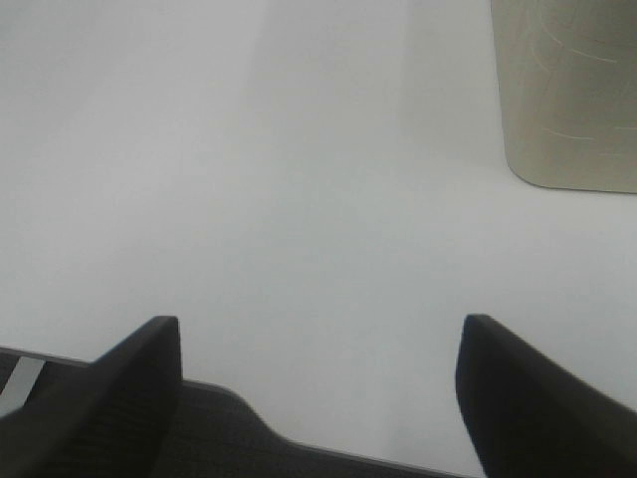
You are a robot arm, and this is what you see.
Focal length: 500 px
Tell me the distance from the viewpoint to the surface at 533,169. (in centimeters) 40.0 centimeters
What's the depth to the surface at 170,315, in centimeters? 36.3 centimeters
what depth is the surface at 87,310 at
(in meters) 0.368 meters
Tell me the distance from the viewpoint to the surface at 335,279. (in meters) 0.375 meters
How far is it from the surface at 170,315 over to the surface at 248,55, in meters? 0.297 meters
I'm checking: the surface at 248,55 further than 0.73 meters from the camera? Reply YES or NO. NO
